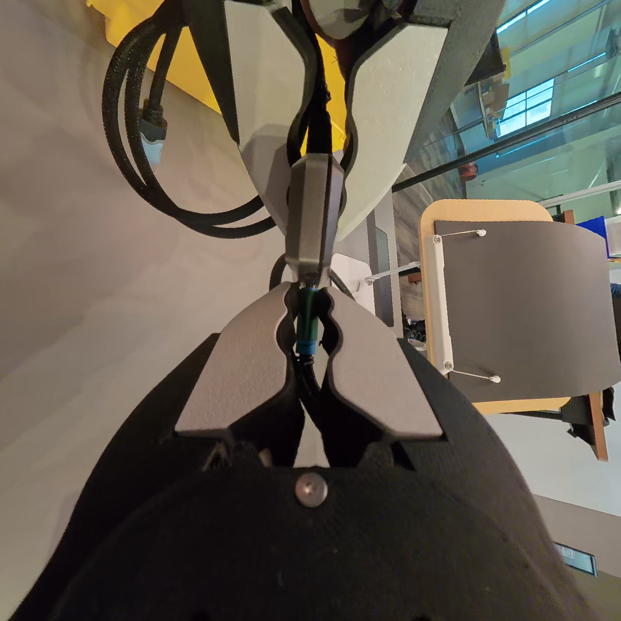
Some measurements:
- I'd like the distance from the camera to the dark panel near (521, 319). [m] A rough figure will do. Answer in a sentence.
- The estimated depth of the dark panel near (521, 319) from the camera is 0.42 meters.
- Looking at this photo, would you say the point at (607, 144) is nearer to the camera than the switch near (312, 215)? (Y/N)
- N
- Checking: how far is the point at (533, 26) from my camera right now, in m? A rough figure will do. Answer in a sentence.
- Looking through the camera, the point at (533, 26) is about 4.39 meters away.
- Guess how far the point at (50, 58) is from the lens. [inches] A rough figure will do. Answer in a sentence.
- The point at (50, 58) has a depth from the camera of 8 inches.
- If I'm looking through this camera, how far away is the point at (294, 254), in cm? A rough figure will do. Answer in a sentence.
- The point at (294, 254) lies at roughly 9 centimeters from the camera.
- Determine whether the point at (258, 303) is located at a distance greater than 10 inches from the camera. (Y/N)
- N
